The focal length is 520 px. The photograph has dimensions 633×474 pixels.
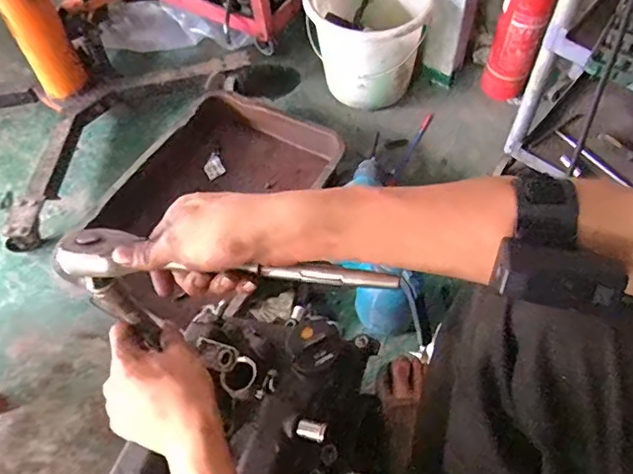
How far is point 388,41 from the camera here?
1329 millimetres

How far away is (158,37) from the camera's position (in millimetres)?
1764

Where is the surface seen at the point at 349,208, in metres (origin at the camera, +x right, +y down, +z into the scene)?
(0.022, -0.018, 0.328)

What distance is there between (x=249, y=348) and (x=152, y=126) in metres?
1.178

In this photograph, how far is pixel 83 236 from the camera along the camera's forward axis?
0.399 m

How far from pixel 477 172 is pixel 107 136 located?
1.088m

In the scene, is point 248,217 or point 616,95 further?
point 616,95

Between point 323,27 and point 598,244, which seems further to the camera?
point 323,27

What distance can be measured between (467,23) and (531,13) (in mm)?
207

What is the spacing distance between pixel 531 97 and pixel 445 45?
1.350 feet

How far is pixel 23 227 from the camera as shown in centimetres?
124.3

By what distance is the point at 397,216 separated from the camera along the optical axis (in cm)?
32.7

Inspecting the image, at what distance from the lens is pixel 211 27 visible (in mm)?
1696

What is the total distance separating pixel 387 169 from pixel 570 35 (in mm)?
526

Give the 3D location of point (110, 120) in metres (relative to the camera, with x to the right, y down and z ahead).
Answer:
(-0.576, -0.331, 1.513)

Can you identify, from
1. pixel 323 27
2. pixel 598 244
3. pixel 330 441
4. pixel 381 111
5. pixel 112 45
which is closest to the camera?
pixel 598 244

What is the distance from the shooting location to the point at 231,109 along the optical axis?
1490 millimetres

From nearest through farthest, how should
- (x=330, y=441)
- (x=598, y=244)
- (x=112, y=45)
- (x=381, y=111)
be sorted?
1. (x=598, y=244)
2. (x=330, y=441)
3. (x=381, y=111)
4. (x=112, y=45)

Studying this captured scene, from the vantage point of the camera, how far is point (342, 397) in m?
0.552

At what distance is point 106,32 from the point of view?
181.2 centimetres

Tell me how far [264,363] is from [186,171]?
96.2 cm

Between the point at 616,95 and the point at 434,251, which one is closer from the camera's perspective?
the point at 434,251

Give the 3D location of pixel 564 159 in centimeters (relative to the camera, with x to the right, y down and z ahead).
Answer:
(67.2, -21.0, 134.4)
